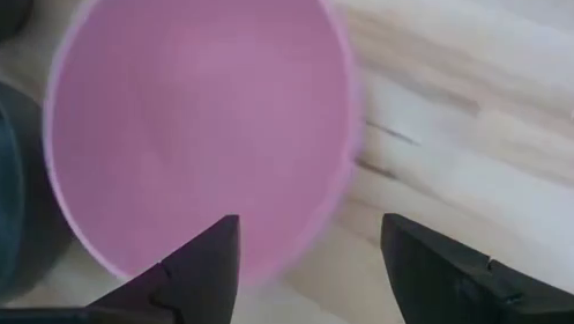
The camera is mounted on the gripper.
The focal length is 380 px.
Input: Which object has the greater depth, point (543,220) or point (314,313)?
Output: point (314,313)
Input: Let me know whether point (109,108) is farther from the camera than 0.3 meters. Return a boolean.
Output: False
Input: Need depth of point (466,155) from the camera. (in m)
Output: 0.184
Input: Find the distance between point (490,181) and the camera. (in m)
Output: 0.180
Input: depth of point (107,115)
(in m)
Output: 0.191
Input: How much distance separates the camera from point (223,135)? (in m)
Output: 0.210
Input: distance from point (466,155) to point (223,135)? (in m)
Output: 0.126
